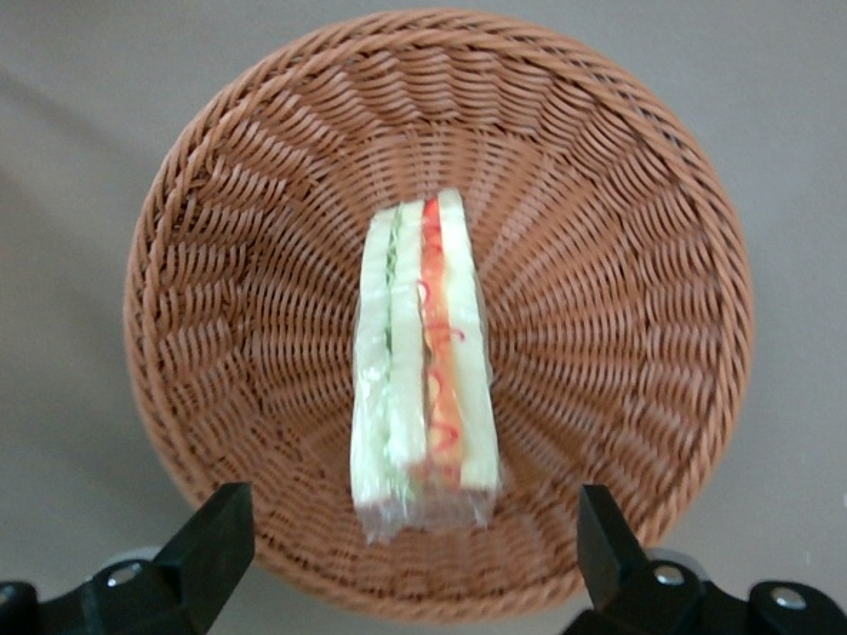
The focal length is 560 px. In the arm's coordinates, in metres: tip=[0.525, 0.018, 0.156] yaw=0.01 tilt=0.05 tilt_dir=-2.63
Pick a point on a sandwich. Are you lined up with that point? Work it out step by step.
Sandwich: at (426, 367)
Spot straight below the gripper: (427, 455)
Offset right in the image ~ -0.002 m
Offset up in the image ~ 0.024 m
Image right, in the arm's axes = (cos(yaw), sin(yaw)) = (cos(0.01), sin(0.01)) = (1.000, 0.010)
Image up, in the arm's axes = (-sin(yaw), cos(yaw)) = (-0.010, 1.000)
Move = offset right * image right + offset up * image up = -0.002 * (1.000, 0.010) + 0.024 * (-0.010, 1.000) = (-0.002, 0.024) m
Target = tip + move = (0.525, 0.018) + (-0.002, 0.024) = (0.523, 0.042) m
Length of the move = sqrt((-0.002)**2 + 0.024**2) = 0.024 m
Lined up (within 0.02 m)? 0.024 >= 0.02, so no
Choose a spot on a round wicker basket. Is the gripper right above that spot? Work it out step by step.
Round wicker basket: at (600, 251)
Spot straight below the gripper: (427, 455)
Offset right in the image ~ 0.081 m
Offset up in the image ~ 0.059 m
Image right, in the arm's axes = (cos(yaw), sin(yaw)) = (cos(0.01), sin(0.01)) = (1.000, 0.010)
Image up, in the arm's axes = (-sin(yaw), cos(yaw)) = (-0.010, 1.000)
Move = offset right * image right + offset up * image up = 0.081 * (1.000, 0.010) + 0.059 * (-0.010, 1.000) = (0.080, 0.060) m
Target = tip + move = (0.525, 0.018) + (0.080, 0.060) = (0.605, 0.078) m
Length of the move = sqrt(0.080**2 + 0.060**2) = 0.100 m
Lined up (within 0.02 m)? 0.100 >= 0.02, so no
